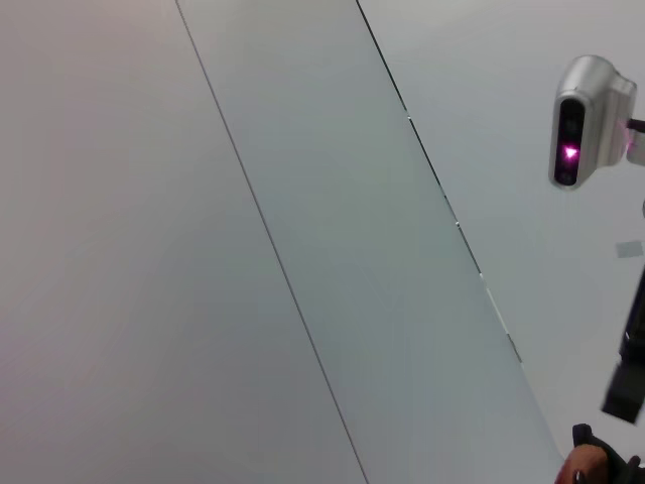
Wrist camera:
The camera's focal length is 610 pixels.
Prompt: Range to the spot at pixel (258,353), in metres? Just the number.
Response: 0.575

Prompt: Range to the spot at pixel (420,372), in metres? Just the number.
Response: 0.757

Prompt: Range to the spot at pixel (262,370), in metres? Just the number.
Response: 0.572

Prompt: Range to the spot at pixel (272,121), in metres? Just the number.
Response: 0.712

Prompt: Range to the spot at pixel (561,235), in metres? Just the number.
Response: 0.892

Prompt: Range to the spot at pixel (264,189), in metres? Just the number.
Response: 0.662

